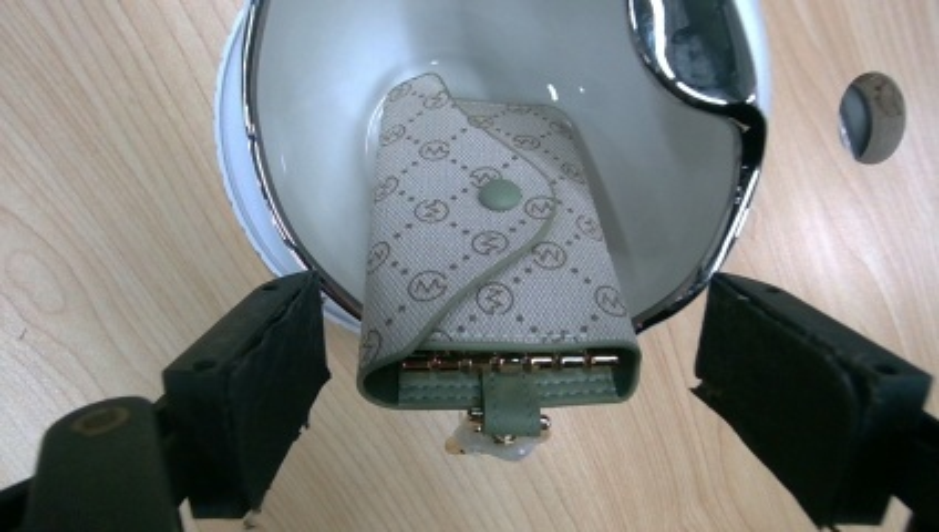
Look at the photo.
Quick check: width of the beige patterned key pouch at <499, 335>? 5.6 cm
